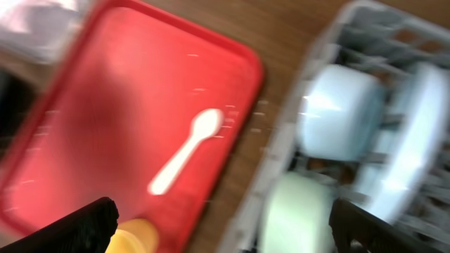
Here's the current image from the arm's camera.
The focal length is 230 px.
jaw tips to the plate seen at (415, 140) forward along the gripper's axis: 2.7 inches
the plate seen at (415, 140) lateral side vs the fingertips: right
